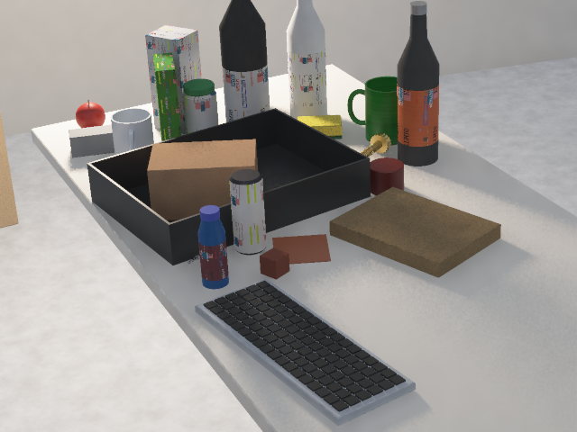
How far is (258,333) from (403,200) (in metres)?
0.456

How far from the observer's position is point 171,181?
2.084 metres

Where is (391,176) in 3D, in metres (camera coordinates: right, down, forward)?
(0.181, -0.069, 2.151)

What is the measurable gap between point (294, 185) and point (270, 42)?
2758mm

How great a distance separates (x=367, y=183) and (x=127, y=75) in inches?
104.64

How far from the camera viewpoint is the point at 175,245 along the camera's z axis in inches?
77.52

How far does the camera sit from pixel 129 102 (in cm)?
471.1

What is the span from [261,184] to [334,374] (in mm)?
413

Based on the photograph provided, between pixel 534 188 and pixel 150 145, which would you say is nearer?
pixel 150 145

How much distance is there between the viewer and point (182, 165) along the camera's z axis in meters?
2.088

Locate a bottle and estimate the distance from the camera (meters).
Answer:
[417, 94], 2.211 meters

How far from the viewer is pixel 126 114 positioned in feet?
7.755

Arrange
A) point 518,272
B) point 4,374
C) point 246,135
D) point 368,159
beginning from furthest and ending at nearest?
point 4,374 > point 246,135 > point 368,159 > point 518,272

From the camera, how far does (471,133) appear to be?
14.656 ft

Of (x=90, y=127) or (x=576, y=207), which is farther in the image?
(x=576, y=207)

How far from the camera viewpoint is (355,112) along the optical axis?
2.523 m

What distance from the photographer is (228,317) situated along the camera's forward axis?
1.804 metres

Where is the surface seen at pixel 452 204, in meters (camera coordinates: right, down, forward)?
(0.284, -0.020, 2.131)
